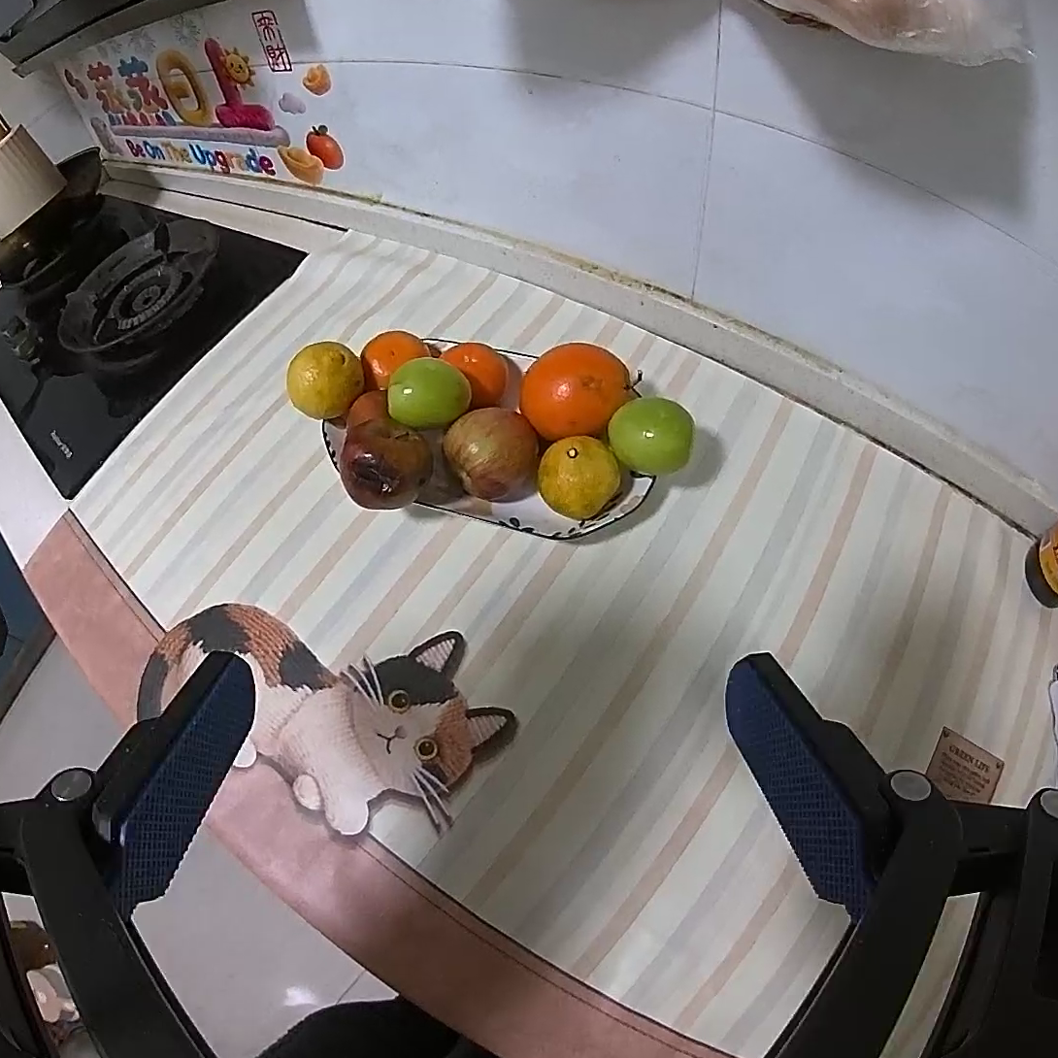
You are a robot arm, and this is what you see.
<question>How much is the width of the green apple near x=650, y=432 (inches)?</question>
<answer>Probably around 2.3 in.</answer>
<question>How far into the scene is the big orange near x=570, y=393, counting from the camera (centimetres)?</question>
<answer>About 42.1 cm.</answer>
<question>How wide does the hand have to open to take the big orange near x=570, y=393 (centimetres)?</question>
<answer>That'd be about 7.0 cm.</answer>
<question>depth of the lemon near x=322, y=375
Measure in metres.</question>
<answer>About 0.445 m.</answer>
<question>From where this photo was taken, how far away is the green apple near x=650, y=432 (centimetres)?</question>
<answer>The green apple near x=650, y=432 sits about 39.3 cm away.</answer>
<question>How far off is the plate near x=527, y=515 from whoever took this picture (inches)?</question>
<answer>17.3 in from the camera.</answer>
